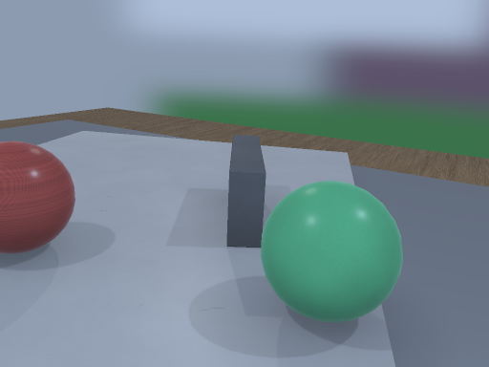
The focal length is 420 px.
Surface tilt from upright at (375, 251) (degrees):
27°
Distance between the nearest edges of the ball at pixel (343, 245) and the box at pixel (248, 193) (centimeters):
3.9 centimeters
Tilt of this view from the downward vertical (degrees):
73°
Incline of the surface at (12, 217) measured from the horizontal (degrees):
90°
